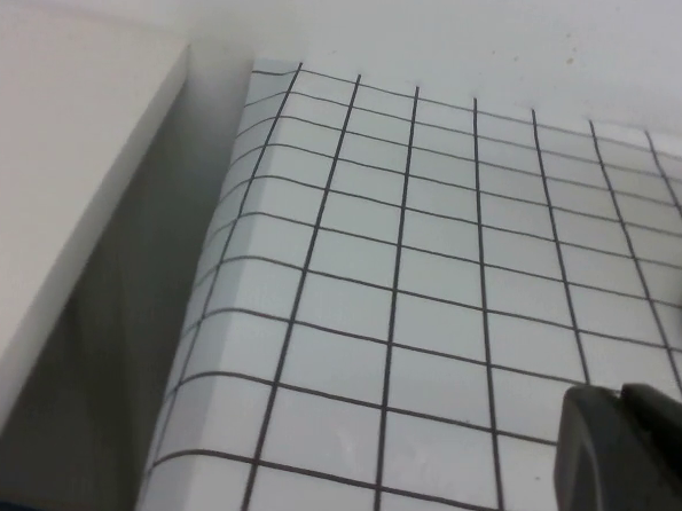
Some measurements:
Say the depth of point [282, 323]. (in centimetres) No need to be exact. 33
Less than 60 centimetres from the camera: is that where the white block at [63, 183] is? Yep
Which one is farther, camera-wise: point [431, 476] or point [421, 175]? point [421, 175]
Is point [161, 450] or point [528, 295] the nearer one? point [161, 450]
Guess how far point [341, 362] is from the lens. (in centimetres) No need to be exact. 32
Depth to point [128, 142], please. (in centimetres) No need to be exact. 42
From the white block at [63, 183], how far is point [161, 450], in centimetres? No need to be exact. 17
